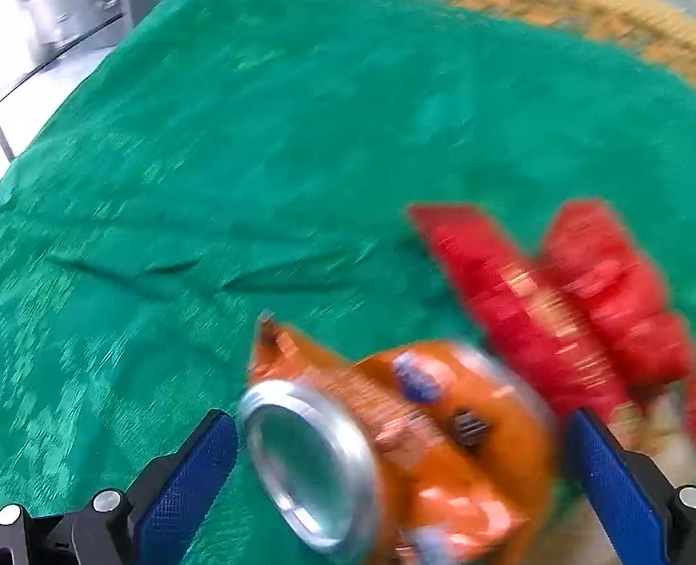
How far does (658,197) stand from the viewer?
21.0cm

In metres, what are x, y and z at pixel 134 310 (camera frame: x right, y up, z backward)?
(-0.094, -0.011, -0.161)

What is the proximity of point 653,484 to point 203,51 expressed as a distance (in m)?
0.41

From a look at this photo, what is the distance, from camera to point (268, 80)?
0.28 m

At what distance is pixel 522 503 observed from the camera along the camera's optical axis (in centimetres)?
8.3

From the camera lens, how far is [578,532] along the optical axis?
0.09 m

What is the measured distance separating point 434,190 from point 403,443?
14.4 centimetres

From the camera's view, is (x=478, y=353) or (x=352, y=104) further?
(x=352, y=104)

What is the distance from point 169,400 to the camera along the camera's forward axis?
138 millimetres

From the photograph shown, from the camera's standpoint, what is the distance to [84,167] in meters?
0.23

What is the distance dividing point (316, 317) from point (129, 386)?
81mm

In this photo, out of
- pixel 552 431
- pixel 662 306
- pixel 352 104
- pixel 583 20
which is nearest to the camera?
pixel 552 431

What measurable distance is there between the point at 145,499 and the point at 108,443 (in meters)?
0.08

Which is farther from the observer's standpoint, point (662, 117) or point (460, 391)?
point (662, 117)

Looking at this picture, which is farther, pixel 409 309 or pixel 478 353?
pixel 409 309

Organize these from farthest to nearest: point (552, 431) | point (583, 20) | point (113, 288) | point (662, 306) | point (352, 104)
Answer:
point (583, 20) → point (352, 104) → point (113, 288) → point (662, 306) → point (552, 431)

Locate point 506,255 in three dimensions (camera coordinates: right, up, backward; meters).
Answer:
(0.059, 0.011, -0.145)

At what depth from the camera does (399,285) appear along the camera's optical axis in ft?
0.55

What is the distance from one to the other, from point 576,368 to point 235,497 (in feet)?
0.40

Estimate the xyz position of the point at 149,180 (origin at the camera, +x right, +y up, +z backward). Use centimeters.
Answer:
(-11.6, 5.9, -21.2)

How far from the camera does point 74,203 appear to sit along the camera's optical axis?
20.4cm

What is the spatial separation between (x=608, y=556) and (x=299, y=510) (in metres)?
0.10

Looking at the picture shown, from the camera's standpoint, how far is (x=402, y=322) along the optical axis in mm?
157
